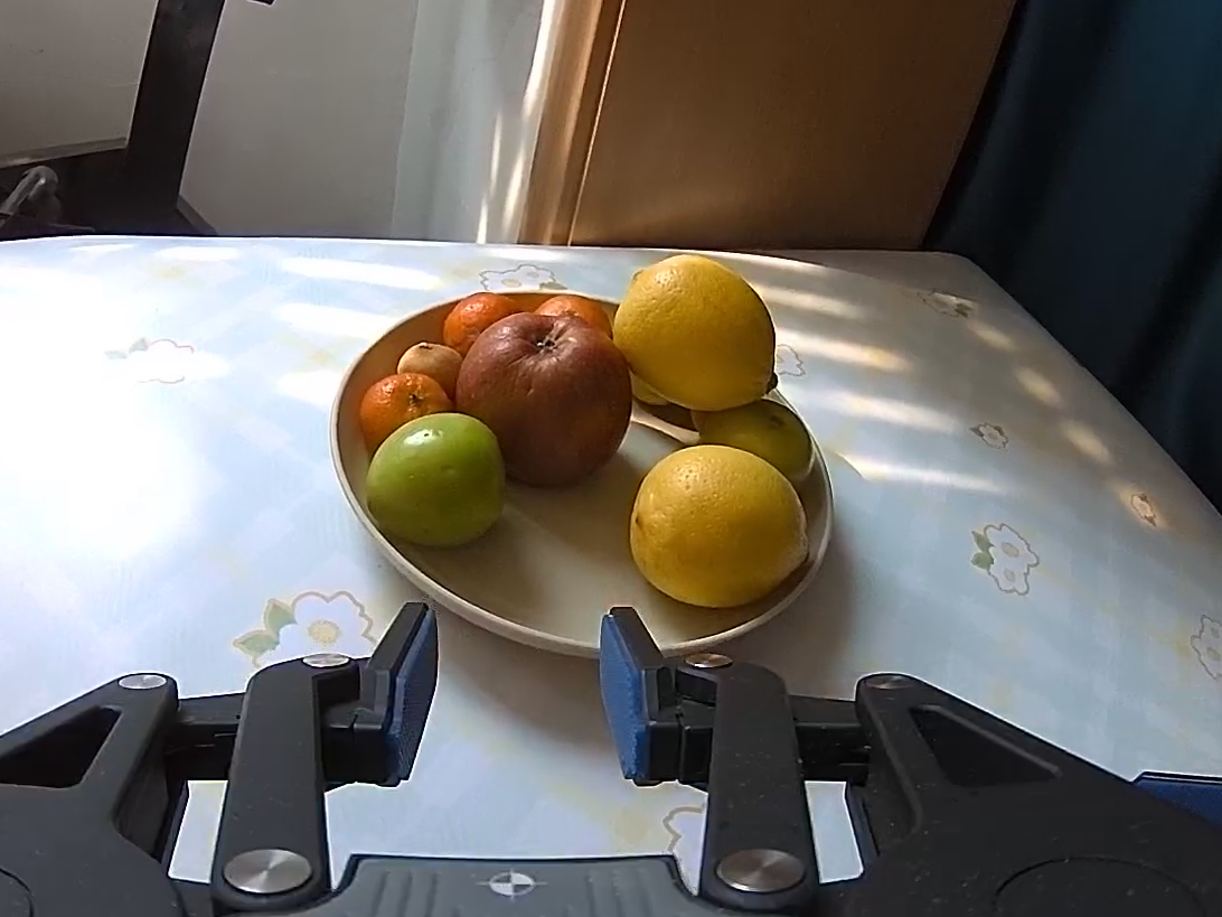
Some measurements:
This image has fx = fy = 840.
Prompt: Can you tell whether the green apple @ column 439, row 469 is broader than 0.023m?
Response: Yep.

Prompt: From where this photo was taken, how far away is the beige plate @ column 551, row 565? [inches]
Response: 11.8in.

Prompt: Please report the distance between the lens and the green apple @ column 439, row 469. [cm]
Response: 27.4cm.

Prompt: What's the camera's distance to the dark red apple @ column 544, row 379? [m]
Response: 0.296m.

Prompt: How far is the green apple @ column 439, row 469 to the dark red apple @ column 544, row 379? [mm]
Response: 52mm.

